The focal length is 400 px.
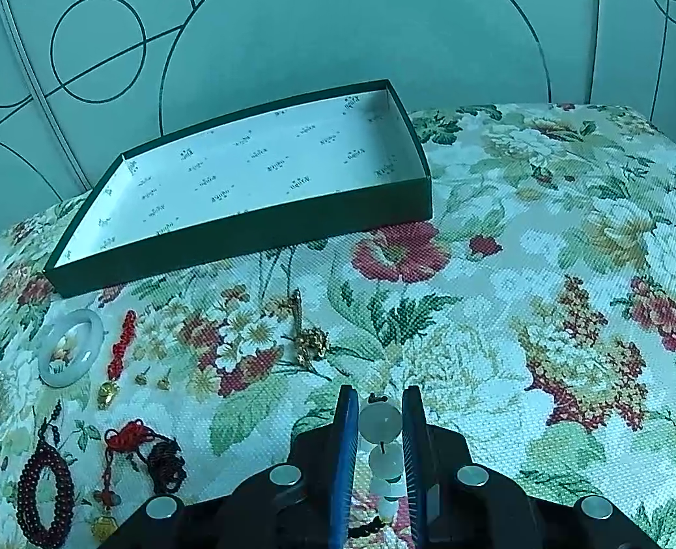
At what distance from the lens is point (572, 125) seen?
34.4cm

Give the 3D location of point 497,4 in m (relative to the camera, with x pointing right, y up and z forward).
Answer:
(0.168, 0.309, 0.350)

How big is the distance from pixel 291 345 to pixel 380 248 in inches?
3.49

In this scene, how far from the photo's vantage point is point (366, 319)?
0.741ft

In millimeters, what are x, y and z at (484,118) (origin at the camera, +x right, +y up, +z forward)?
(148, 165, 374)

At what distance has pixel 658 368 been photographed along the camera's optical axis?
0.159m

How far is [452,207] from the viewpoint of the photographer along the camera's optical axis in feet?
0.918

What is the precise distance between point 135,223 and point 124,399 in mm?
204

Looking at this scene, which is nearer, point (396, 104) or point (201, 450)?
point (201, 450)

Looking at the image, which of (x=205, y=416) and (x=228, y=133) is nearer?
(x=205, y=416)

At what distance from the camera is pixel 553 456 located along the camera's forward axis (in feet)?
0.483

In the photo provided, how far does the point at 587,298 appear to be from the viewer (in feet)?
0.661

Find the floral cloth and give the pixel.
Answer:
[576, 245]

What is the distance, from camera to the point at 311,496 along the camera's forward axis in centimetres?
7.4

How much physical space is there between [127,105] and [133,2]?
0.140 meters

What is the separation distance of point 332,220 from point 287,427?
5.54 inches

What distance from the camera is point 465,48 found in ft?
1.294

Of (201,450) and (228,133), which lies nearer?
(201,450)
